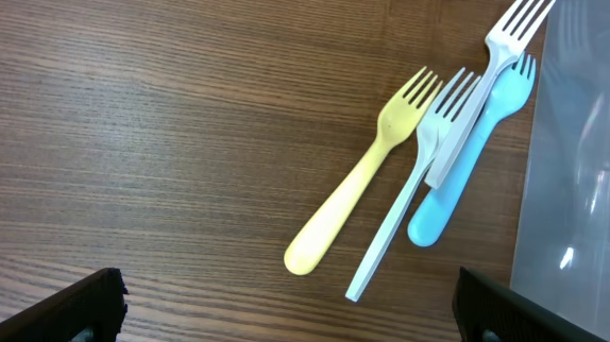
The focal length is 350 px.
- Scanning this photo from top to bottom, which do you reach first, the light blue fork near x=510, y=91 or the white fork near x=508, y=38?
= the white fork
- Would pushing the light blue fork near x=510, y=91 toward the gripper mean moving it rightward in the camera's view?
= no
